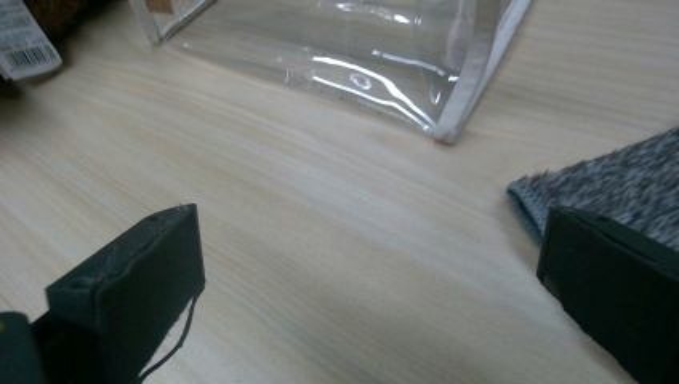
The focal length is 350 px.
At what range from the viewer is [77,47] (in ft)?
0.95

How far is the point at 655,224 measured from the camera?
0.12m

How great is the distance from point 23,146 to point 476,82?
0.914 ft

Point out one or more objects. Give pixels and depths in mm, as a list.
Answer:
- white barcode tag [28,50]: 246 mm

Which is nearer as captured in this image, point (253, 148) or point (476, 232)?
point (476, 232)

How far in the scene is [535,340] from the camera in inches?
4.79

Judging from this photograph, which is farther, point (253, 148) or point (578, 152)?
point (253, 148)

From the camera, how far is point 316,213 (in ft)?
0.54

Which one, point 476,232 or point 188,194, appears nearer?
point 476,232

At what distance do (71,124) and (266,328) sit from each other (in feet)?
0.67

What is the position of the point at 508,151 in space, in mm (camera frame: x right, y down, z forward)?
(82, -20, 168)

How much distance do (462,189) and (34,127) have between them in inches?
10.91

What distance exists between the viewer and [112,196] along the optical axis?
0.619ft

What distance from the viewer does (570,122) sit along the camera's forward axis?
0.563ft

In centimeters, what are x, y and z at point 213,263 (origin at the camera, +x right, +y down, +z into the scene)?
(-5.6, 3.2, 15.7)

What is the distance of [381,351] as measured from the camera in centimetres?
12.7

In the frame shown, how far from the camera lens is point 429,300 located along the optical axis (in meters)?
0.13

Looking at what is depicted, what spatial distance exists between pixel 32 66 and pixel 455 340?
0.33 meters
